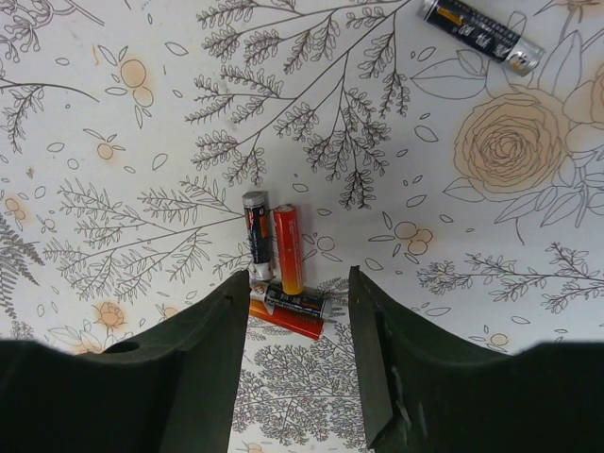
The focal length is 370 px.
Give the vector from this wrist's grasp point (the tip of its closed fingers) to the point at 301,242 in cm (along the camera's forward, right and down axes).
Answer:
(2.7, 0.1, -1.4)

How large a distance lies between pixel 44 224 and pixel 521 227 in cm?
24.3

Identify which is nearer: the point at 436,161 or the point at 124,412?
the point at 124,412

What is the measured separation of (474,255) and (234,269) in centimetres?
11.5

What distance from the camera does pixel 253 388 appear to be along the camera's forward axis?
228mm

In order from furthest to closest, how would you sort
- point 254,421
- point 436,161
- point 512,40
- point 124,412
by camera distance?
point 254,421 > point 436,161 > point 512,40 > point 124,412

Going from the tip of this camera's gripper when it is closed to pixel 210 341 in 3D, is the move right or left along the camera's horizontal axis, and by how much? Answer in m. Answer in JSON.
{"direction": "left", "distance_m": 0.020}

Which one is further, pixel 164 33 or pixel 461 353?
pixel 164 33

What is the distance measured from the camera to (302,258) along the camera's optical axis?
0.180 m

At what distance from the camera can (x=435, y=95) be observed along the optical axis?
5.40 inches

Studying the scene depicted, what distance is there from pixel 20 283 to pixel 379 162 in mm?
237

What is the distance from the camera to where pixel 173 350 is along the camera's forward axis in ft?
0.230

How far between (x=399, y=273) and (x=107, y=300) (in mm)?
174

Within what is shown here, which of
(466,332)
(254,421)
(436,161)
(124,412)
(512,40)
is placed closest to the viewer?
(124,412)

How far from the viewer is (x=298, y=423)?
0.233m

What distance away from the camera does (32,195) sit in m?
0.202

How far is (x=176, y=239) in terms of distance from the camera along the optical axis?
0.631 feet

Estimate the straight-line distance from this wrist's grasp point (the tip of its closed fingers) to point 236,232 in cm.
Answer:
4.9

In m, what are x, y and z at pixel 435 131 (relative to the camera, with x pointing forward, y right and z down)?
(0.142, 0.051, -0.038)

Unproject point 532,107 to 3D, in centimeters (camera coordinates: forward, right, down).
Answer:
(13.2, 8.3, -4.4)

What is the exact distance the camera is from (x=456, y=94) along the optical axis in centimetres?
13.5

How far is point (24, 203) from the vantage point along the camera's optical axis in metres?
0.206

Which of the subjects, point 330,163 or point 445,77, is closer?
point 445,77

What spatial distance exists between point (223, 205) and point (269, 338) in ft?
0.264

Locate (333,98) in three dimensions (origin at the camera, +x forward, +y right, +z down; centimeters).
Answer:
(14.6, 1.2, -5.2)

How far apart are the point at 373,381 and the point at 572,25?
0.128 metres

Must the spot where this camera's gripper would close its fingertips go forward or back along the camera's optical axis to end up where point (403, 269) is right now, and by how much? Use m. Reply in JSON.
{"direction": "forward", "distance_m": 0.021}
